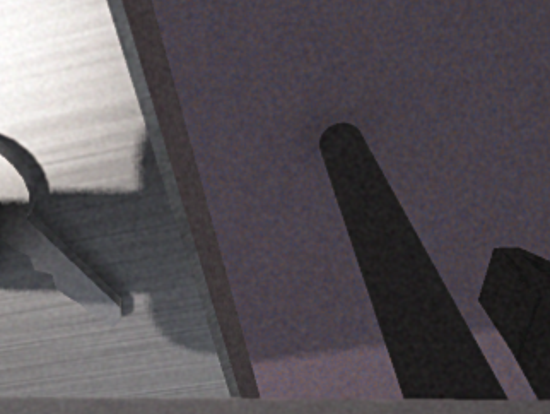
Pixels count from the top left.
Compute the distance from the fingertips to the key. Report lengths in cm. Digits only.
4.6
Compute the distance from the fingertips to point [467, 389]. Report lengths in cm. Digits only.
44.1
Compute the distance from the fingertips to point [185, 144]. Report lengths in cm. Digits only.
3.2
